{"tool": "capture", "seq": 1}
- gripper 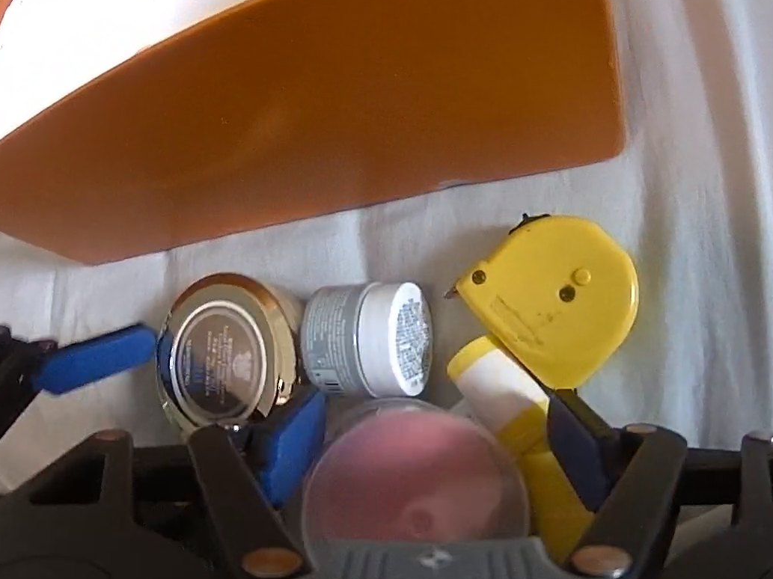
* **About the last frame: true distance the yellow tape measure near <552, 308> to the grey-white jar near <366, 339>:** 0.058 m
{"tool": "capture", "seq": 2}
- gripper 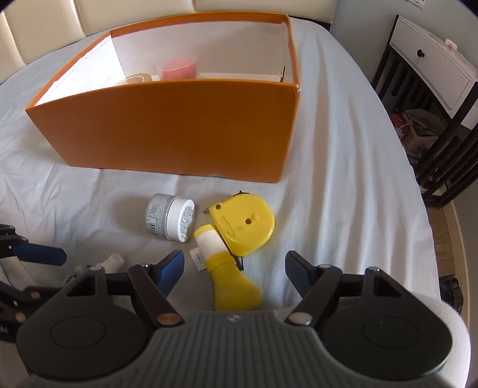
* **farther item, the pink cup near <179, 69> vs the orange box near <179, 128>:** The pink cup
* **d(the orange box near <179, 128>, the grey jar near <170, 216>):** 0.071 m
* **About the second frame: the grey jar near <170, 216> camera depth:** 0.174 m
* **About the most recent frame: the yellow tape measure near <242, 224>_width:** 0.047 m
